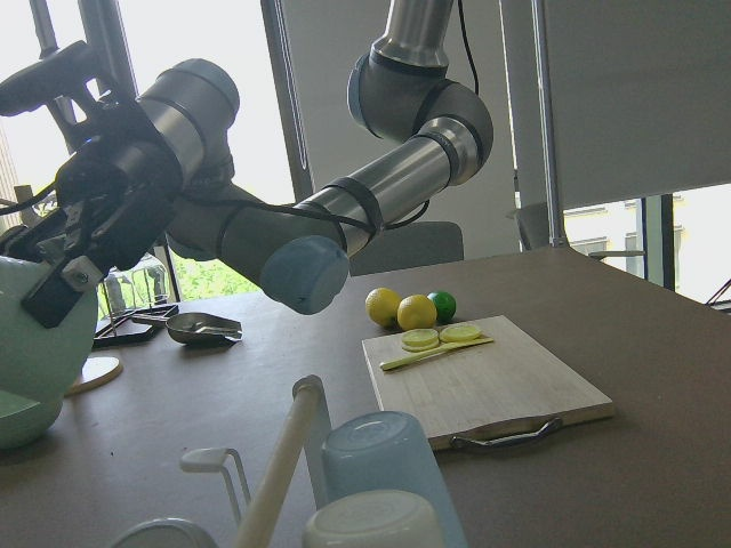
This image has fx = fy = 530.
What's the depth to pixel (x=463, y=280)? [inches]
around 48.6in
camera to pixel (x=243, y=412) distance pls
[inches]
around 27.9in
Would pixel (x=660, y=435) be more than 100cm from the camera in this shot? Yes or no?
no
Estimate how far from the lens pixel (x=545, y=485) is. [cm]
around 47.1cm
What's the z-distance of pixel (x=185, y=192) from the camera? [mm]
around 472mm
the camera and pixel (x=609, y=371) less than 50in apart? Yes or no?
yes
